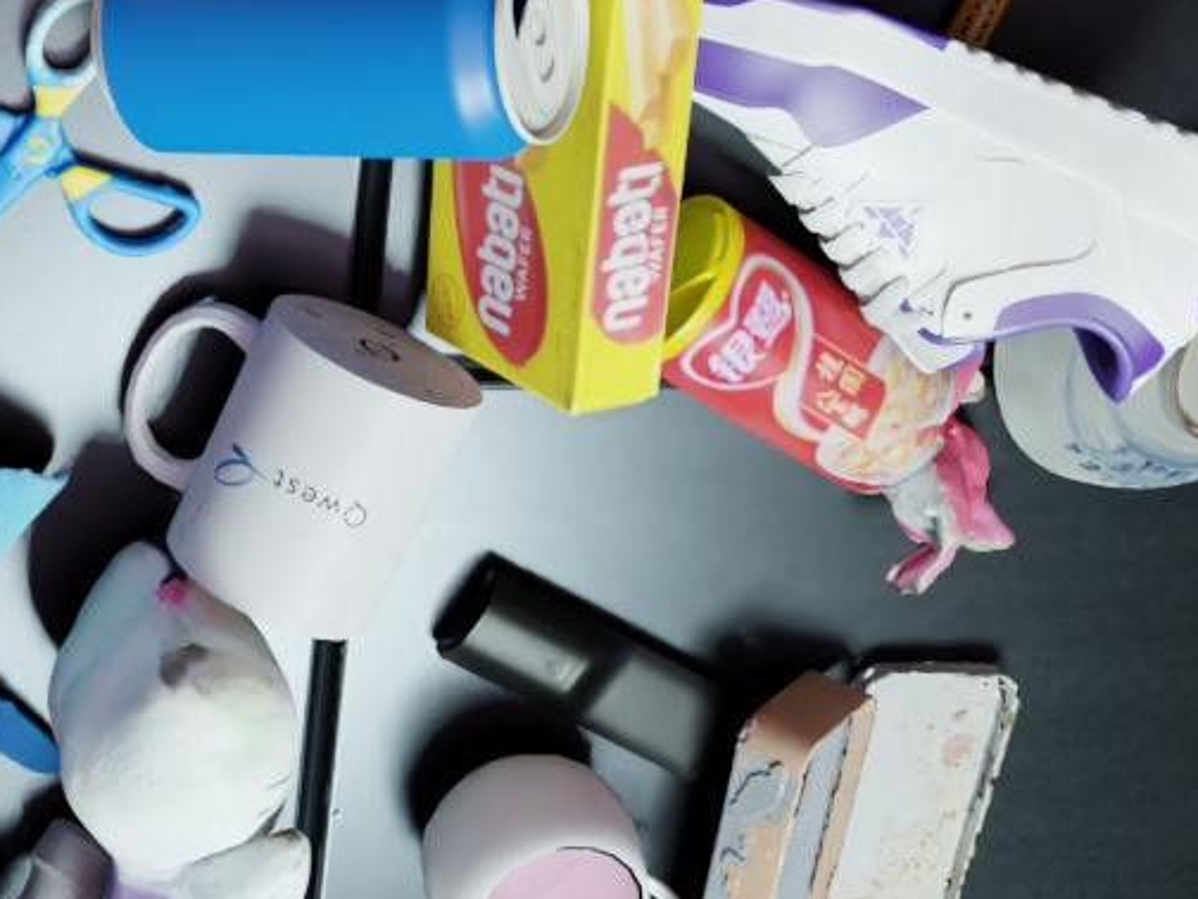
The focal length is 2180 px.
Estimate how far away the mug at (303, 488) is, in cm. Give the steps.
Edges: (362, 310), (217, 599)
Actual size ≈ 11.8 cm
Size in pixels = √((362 - 217)² + (599 - 310)²) = 323 px
Distance from the camera = focal length · actual size / size in pixels = 2180 · 11.8 / 323 = 79.6 cm
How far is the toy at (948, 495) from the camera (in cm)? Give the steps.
Edges: (962, 419), (902, 592)
Actual size ≈ 7.3 cm
Size in pixels = √((962 - 902)² + (592 - 419)²) = 183 px
Distance from the camera = focal length · actual size / size in pixels = 2180 · 7.3 / 183 = 87.0 cm
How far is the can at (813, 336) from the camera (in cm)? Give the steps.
Edges: (671, 276), (934, 452)
Actual size ≈ 11.9 cm
Size in pixels = √((934 - 671)² + (452 - 276)²) = 316 px
Distance from the camera = focal length · actual size / size in pixels = 2180 · 11.9 / 316 = 82.1 cm
